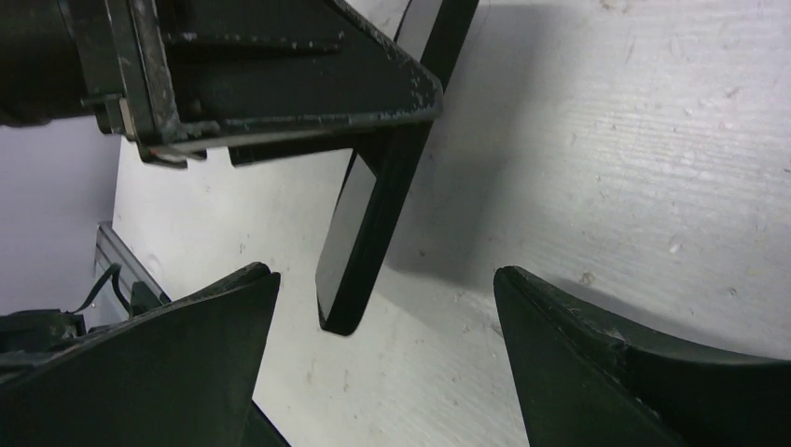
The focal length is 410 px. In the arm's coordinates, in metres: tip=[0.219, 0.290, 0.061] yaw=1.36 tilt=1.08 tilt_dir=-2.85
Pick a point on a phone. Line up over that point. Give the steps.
Phone: at (368, 234)
Going straight down, the gripper lands at: (384, 272)
Offset right in the image: about 0.006 m (measured in the arm's xy plane; from this camera angle, the point appears left of the landing spot)
Offset up in the image: about 0.015 m
Image right, in the arm's axes = (cos(yaw), sin(yaw)) = (cos(1.36), sin(1.36)) = (0.209, 0.978)
Image up, in the arm's axes = (-sin(yaw), cos(yaw)) = (-0.978, 0.209)
Move = offset right * image right + offset up * image up = 0.006 * (0.209, 0.978) + 0.015 * (-0.978, 0.209) = (-0.013, 0.009) m
Goal = tip + move = (0.219, 0.290) + (-0.013, 0.009) = (0.206, 0.299) m
Distance to move = sqrt((-0.013)^2 + 0.009^2) = 0.016 m
Lined up before moving (within 0.02 m)? 0.016 < 0.02, so yes
